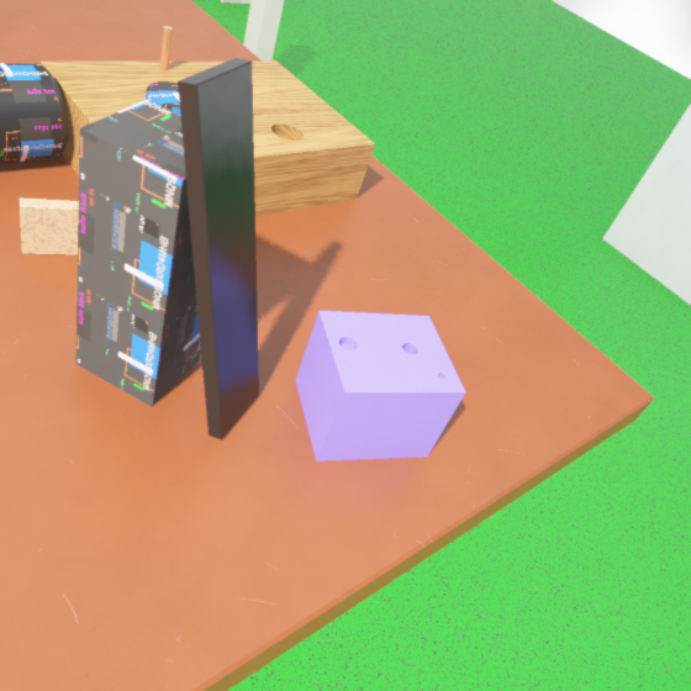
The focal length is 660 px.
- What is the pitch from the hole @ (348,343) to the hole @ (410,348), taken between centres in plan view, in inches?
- Approx. 1.4 inches.
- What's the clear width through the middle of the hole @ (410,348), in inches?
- Approx. 0.4 inches.
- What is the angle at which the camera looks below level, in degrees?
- Approx. 41°.
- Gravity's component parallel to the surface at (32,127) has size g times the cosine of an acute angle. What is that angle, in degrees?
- Approx. 11°.
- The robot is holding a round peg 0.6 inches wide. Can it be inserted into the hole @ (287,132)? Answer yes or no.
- Yes.
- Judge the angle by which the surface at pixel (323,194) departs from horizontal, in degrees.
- Approx. 90°.
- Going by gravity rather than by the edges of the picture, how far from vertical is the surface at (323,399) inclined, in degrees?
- Approx. 0°.
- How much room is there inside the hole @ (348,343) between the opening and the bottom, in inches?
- Approx. 0.2 inches.
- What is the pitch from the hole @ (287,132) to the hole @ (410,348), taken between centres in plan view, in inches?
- Approx. 9.7 inches.
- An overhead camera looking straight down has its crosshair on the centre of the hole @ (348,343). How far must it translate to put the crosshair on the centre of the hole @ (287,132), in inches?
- Approx. 9.6 inches.
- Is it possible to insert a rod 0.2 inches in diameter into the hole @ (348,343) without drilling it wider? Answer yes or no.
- Yes.
